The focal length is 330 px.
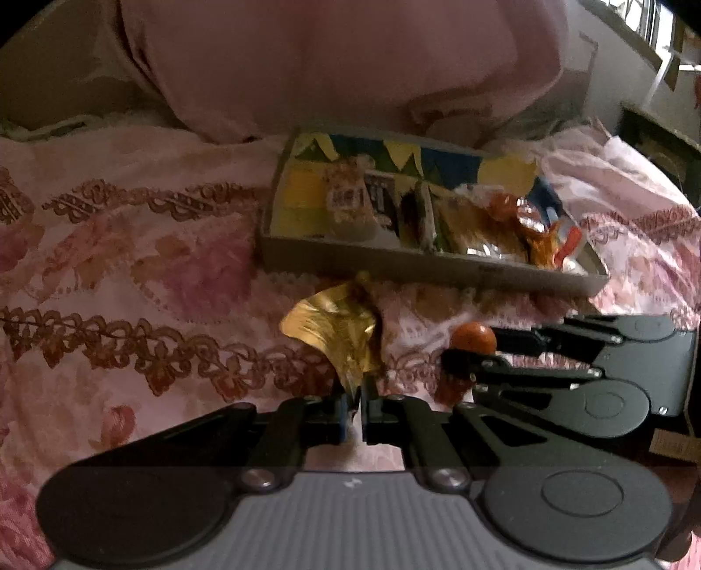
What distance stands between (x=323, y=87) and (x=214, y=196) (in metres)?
0.375

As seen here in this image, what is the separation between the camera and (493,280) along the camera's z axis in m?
0.263

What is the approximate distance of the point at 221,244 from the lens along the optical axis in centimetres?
24.8

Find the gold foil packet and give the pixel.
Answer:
(338, 333)

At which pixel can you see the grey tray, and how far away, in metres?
(394, 259), 0.243 metres

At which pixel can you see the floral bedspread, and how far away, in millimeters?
(132, 281), 207 millimeters

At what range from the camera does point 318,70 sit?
0.476 m

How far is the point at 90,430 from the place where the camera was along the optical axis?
0.420ft

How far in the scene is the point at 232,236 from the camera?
255 millimetres

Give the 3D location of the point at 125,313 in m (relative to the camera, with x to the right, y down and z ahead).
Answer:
(-0.163, 0.007, 0.189)

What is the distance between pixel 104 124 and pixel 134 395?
57.8cm

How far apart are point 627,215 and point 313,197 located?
501 millimetres

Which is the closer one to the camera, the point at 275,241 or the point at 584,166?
the point at 275,241

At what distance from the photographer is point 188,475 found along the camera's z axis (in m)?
0.055

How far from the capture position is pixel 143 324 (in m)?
0.187

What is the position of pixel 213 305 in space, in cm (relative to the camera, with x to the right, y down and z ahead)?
(-9.7, 0.1, 21.0)

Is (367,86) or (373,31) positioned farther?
(367,86)

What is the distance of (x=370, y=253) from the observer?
0.238 meters

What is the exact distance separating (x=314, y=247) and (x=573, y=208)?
1.280ft

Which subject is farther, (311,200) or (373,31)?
(373,31)
